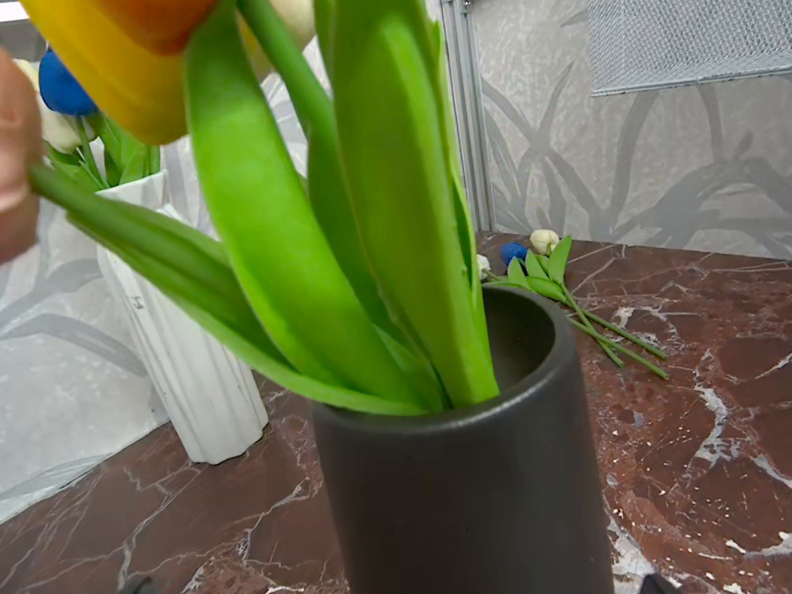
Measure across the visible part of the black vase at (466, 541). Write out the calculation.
Actual size ≈ 6.7 cm
Edge pixels: (344, 564), (605, 516)
Size in the image = sqrt((605 - 344)^2 + (564 - 516)^2) = 265 px
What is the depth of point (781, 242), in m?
0.608
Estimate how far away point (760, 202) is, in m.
0.607
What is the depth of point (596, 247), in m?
0.699
